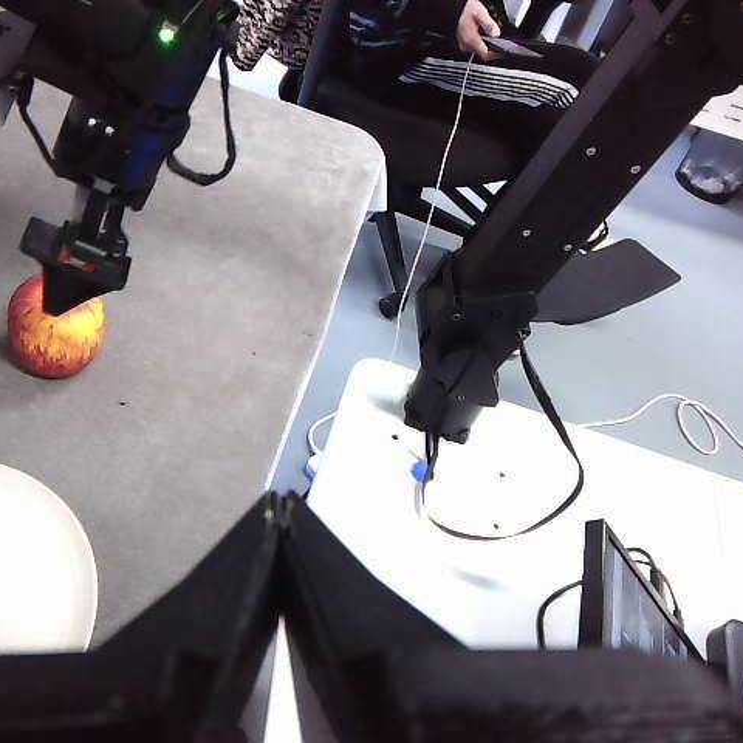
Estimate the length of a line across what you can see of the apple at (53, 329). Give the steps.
True size ≈ 6.8 cm
Edges: (9, 311), (97, 348)
Size in the image = √((97 - 9)² + (348 - 311)²) = 95 px
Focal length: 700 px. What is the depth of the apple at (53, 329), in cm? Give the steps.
Depth = focal length · true size / size in the image = 700 · 6.8 / 95 = 50.1 cm
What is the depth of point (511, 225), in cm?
43.1
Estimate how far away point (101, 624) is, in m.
0.445
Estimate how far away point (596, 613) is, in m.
0.378
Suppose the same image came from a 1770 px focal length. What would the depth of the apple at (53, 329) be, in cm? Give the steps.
Depth = focal length · true size / size in the image = 1770 · 6.8 / 95 = 126.7 cm
